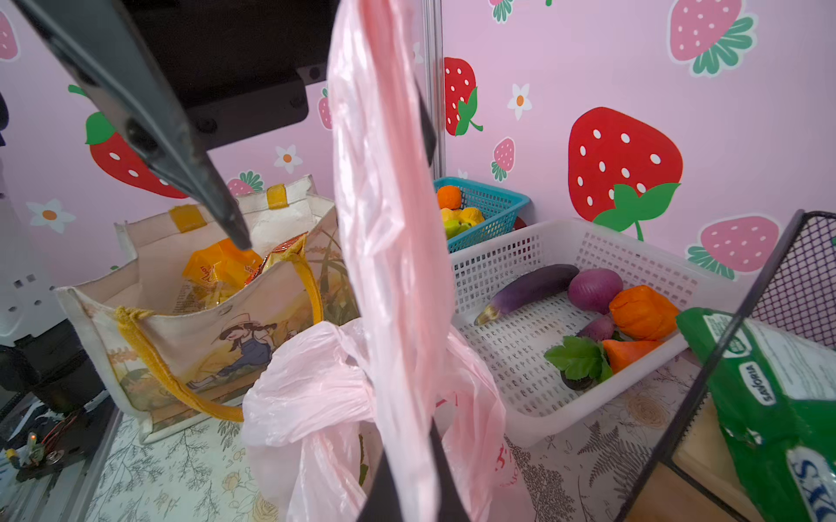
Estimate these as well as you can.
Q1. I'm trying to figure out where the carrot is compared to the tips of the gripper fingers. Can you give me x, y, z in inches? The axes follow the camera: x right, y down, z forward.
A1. (9.5, 2.2, 9.3)

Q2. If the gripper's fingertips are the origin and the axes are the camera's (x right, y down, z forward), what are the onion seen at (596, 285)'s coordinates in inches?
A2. (10.8, -0.2, 13.4)

